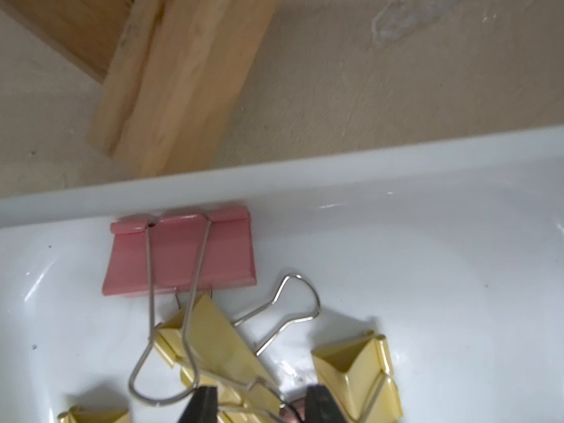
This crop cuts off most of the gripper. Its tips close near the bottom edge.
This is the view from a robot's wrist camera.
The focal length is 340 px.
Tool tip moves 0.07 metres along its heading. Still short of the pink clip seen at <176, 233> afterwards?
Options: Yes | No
No

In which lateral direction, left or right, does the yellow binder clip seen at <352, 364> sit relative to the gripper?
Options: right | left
right

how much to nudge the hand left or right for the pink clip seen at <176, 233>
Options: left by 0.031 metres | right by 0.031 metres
left by 0.031 metres

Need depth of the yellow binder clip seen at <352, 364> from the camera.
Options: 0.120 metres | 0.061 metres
0.120 metres

